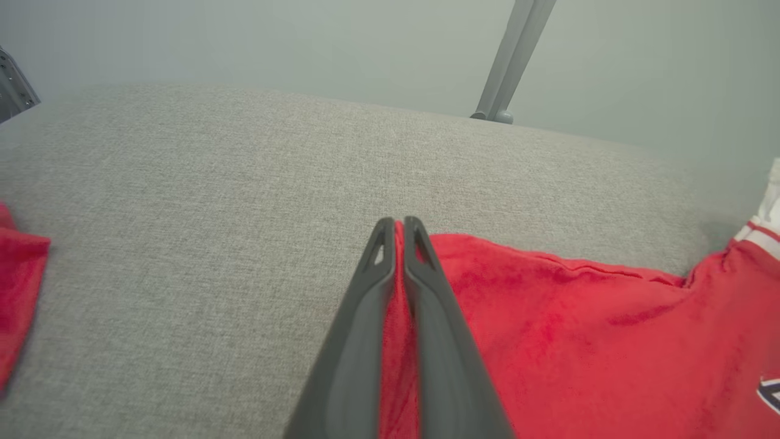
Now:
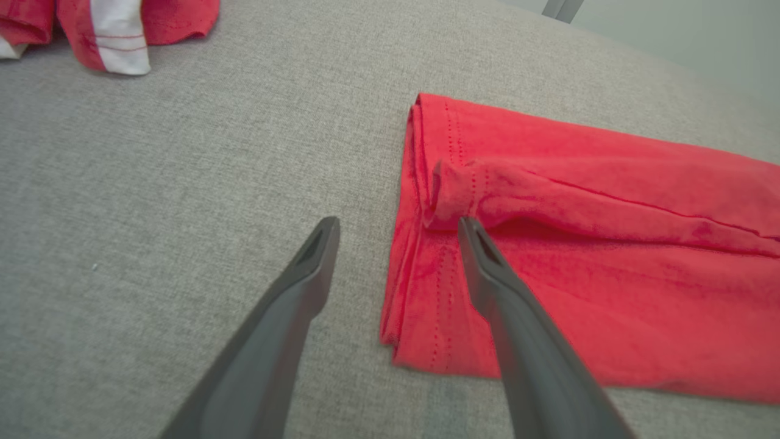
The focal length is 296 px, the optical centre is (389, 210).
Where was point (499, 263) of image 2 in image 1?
on the gripper
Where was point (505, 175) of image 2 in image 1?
moved
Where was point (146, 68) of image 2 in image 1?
out of view
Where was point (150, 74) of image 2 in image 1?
out of view
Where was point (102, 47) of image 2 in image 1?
out of view
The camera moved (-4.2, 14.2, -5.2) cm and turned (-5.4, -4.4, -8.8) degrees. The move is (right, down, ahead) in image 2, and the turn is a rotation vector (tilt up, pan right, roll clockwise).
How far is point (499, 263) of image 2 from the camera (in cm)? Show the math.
Same point in image 1: it moves with the camera, so can't triangulate
Depth ≈ 8.2 cm
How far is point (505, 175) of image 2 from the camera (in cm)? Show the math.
Same point in image 1: it moved, so can't triangulate
Depth ≈ 9.9 cm
